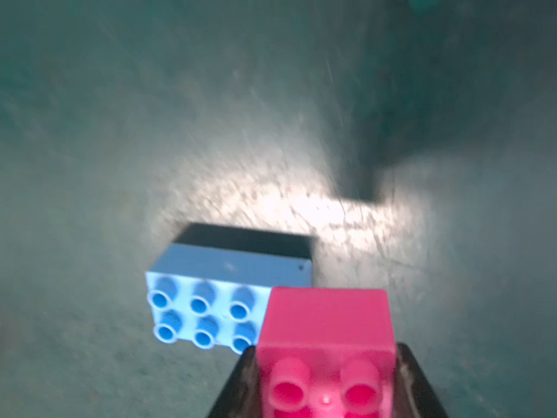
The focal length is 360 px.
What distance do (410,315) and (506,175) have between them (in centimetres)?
6.9

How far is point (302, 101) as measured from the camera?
0.127 metres

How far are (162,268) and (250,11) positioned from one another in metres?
0.098

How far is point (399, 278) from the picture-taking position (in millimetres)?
151

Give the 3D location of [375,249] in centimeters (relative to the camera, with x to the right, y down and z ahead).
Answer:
(4.0, 1.5, 14.8)

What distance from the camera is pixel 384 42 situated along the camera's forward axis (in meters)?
0.111

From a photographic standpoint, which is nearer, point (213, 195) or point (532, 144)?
point (532, 144)

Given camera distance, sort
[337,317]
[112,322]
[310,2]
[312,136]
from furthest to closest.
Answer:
[112,322], [312,136], [310,2], [337,317]

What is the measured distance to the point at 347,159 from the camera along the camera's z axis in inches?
5.22

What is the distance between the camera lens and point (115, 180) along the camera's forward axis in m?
0.163

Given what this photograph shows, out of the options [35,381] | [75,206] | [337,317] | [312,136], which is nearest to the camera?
[337,317]

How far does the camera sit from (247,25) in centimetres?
11.9

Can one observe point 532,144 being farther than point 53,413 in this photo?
No

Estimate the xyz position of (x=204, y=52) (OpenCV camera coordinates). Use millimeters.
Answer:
(-26, -52, 127)

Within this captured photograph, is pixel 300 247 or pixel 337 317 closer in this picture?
pixel 337 317

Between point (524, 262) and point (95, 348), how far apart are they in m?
0.217

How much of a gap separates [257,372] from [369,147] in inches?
3.04

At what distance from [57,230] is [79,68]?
0.078 meters

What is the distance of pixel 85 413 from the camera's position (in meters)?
0.252

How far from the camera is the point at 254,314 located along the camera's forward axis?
0.473ft

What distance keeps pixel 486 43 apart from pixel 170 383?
216mm

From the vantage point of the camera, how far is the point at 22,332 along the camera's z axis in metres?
0.228

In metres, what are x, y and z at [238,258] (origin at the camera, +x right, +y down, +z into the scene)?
(-0.016, 0.018, 0.156)
